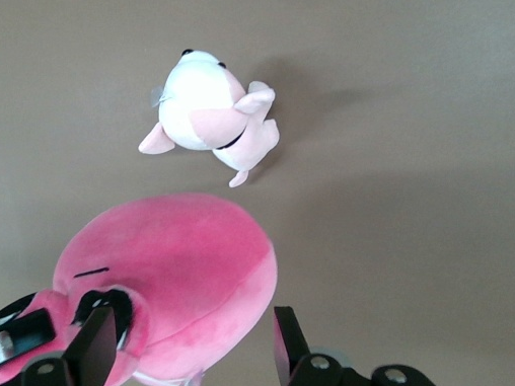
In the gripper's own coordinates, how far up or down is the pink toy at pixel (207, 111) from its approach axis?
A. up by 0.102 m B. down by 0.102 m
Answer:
A
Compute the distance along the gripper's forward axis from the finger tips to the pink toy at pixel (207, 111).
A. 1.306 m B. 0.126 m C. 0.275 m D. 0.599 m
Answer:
C
